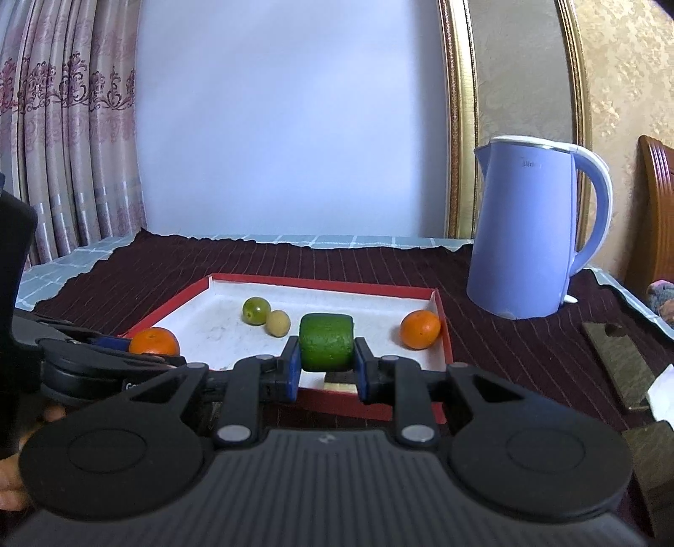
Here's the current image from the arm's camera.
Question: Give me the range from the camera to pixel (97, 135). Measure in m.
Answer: About 0.913 meters.

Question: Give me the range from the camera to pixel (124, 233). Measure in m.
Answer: About 1.155 meters.

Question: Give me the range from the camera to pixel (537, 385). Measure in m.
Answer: About 0.233 meters.

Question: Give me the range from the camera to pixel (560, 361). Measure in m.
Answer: About 0.256 meters.

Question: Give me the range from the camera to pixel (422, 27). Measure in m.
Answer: About 0.678 meters.

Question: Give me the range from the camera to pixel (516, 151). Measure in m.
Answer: About 0.306 meters.

